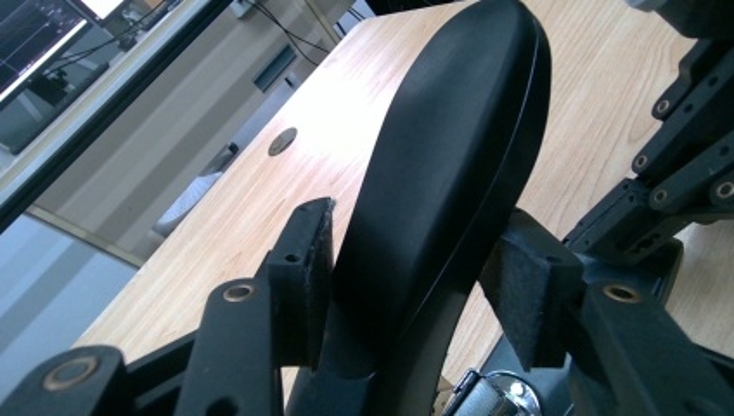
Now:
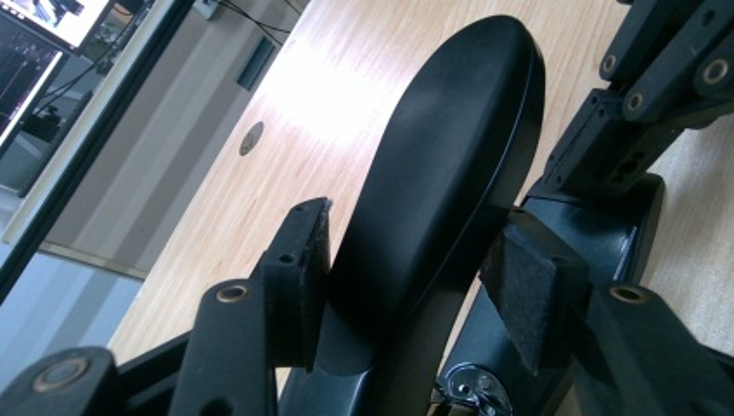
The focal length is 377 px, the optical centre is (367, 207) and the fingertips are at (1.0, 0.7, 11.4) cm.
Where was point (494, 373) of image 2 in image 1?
[527, 383]
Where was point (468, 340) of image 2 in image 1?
[502, 352]
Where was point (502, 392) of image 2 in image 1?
[534, 399]
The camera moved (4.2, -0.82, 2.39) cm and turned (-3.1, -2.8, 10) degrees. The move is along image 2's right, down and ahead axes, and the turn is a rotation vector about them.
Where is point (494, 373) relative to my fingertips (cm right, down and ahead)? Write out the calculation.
Match in image 1: (527, 383)
Lens distortion: small
With the camera's turn undone = (527, 383) rotated by (3.1, 2.8, -10) degrees = (572, 331)
Parallax in x = 572 - 494 = 78 px
Pixels from centre = 572 - 367 = 205 px
Depth = (focal length × move right - pixels from centre × move ahead) / parallax = (377 × 4.2 - 205 × 2.39) / 78 = (1583.4 - 489.95) / 78 = 1093.45 / 78 = 14.0 cm
Right of the camera = (x - centre x) × depth / focal length = (494 - 367) × 14.0 / 377 = 4.7 cm
Down from the camera = (y - centre y) × depth / focal length = (373 - 207) × 14.0 / 377 = 6.2 cm
From the fingertips = (right, down, depth) - fingertips = (4.7, 6.2, 14.0) - (1.0, 0.7, 11.4) = (3.7, 5.5, 2.6) cm
Between the fingers? no
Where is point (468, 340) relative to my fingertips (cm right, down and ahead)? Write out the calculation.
Match in image 1: (502, 352)
Lens distortion: small
With the camera's turn undone = (502, 352) rotated by (3.1, 2.8, -10) degrees = (542, 305)
Parallax in x = 542 - 468 = 74 px
Pixels from centre = 542 - 367 = 175 px
Depth = (focal length × move right - pixels from centre × move ahead) / parallax = (377 × 4.2 - 175 × 2.39) / 74 = (1583.4 - 418.25) / 74 = 1165.15 / 74 = 15.7 cm
Right of the camera = (x - centre x) × depth / focal length = (468 - 367) × 15.7 / 377 = 4.2 cm
Down from the camera = (y - centre y) × depth / focal length = (340 - 207) × 15.7 / 377 = 5.5 cm
From the fingertips = (right, down, depth) - fingertips = (4.2, 5.5, 15.7) - (1.0, 0.7, 11.4) = (3.2, 4.8, 4.3) cm
Between the fingers? no
